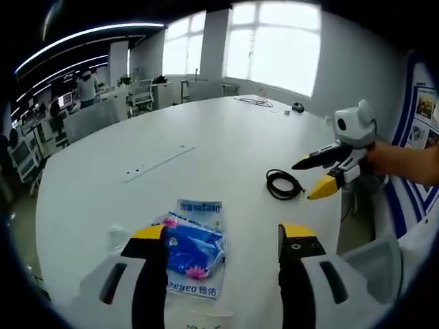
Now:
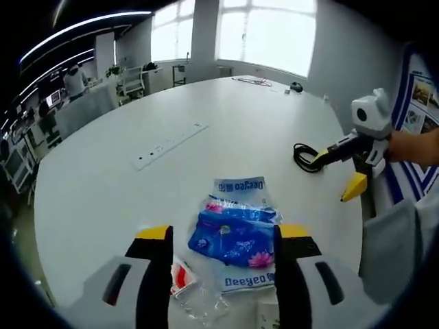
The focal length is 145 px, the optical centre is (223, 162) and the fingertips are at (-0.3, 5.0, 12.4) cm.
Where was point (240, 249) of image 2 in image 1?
[182, 261]
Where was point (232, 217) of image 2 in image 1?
[178, 233]
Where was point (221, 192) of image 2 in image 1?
[181, 211]
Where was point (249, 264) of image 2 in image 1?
[185, 274]
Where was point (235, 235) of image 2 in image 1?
[181, 248]
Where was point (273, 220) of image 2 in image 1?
[216, 242]
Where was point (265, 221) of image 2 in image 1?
[208, 242]
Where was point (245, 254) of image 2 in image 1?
[185, 265]
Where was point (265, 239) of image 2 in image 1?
[203, 257]
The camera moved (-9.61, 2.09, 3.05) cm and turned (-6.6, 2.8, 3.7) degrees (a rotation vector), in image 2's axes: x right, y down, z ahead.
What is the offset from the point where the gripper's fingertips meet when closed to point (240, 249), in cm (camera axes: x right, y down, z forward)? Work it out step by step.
In image 1: (182, 261)
Lens distortion: too large to triangulate
Depth by eye ~ 18.2 cm
Right of the camera ~ 2.5 cm
Down from the camera ~ 12.6 cm
Offset = (right, down, depth) - fingertips = (2.5, 12.6, 18.2) - (-0.3, 5.0, 12.4) = (2.8, 7.6, 5.8) cm
Between the fingers? no
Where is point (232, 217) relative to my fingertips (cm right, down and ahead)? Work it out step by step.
In image 1: (178, 233)
Lens distortion: too large to triangulate
Depth by eye ~ 20.4 cm
Right of the camera ~ 1.4 cm
Down from the camera ~ 8.1 cm
Offset = (right, down, depth) - fingertips = (1.4, 8.1, 20.4) - (-0.3, 5.0, 12.4) = (1.7, 3.1, 8.0) cm
Between the fingers? no
